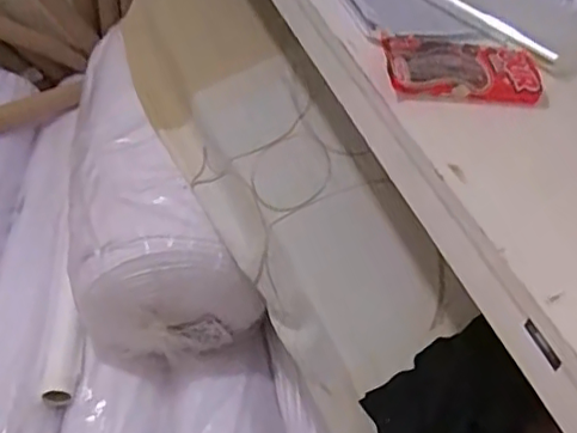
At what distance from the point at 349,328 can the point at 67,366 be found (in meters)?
0.618

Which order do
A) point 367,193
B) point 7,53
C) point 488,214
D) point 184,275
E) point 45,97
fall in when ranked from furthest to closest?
point 7,53
point 45,97
point 184,275
point 367,193
point 488,214

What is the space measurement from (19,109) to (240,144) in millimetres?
746

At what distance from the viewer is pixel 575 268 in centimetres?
63.0

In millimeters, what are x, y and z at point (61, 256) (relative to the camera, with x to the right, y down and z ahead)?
(-494, 87, 1464)

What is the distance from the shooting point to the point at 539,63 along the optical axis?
2.728ft

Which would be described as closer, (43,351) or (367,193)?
(367,193)

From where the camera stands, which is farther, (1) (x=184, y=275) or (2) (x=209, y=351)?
(2) (x=209, y=351)

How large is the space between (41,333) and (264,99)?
25.53 inches

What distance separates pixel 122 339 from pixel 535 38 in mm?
910

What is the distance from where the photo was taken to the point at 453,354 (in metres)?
0.850

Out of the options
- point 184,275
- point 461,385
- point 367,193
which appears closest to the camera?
point 461,385

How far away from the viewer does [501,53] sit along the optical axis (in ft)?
2.729

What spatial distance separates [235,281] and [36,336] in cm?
44.5

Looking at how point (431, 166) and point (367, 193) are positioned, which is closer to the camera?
point (431, 166)

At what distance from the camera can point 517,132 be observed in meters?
0.762

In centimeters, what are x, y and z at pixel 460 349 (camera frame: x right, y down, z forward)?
(21.0, 16.3, 85.0)

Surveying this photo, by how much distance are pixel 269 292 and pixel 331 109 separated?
0.316m

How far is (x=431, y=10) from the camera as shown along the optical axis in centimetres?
108.5

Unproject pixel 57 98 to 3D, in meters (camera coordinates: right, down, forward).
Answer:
(-0.644, -0.329, 1.881)

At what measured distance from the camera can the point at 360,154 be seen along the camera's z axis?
3.450 ft

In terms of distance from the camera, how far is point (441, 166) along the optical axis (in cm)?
70.8

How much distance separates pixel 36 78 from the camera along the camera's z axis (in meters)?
1.961
